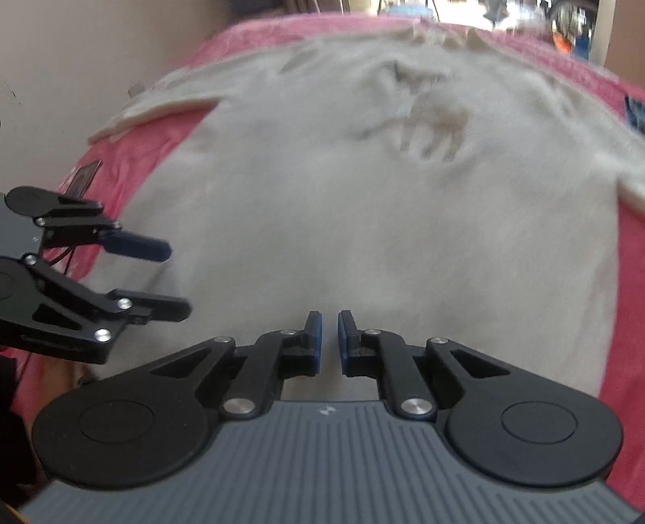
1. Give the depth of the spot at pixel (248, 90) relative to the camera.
323 mm
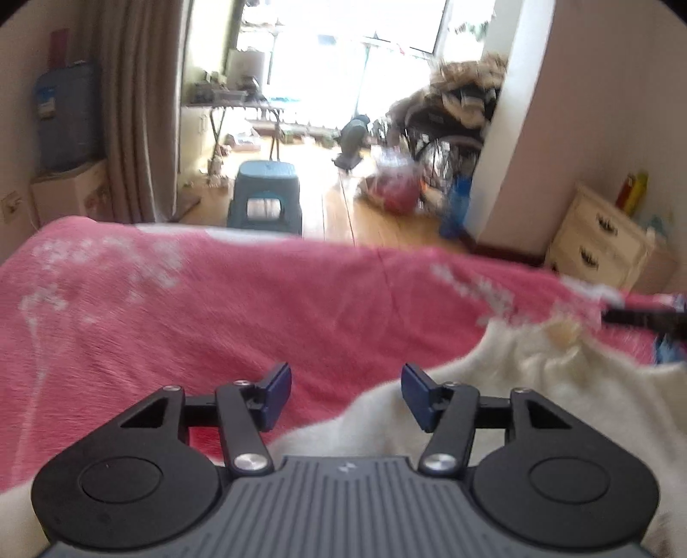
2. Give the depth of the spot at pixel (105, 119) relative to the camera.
754 mm
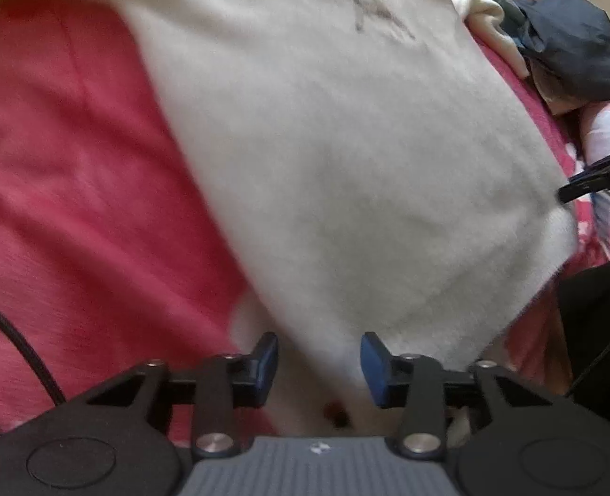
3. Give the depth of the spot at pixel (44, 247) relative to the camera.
139 mm
